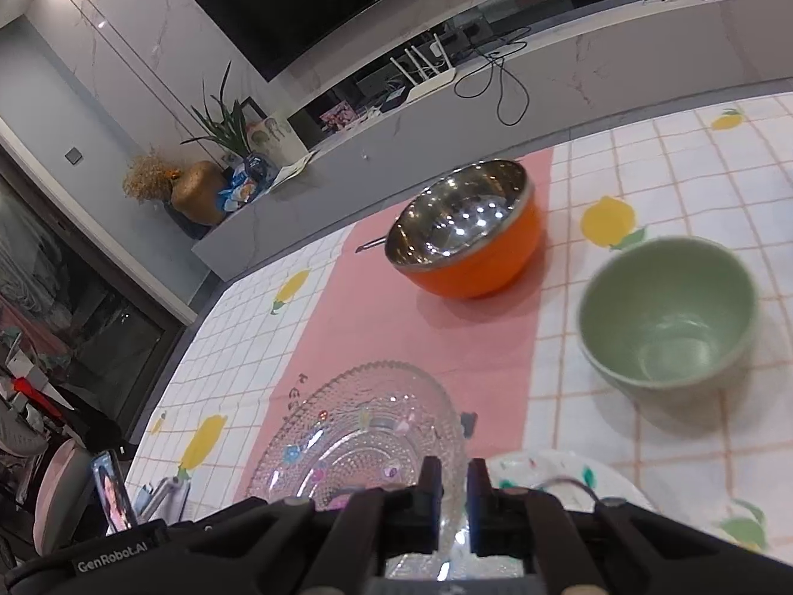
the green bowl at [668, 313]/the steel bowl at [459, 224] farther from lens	steel bowl
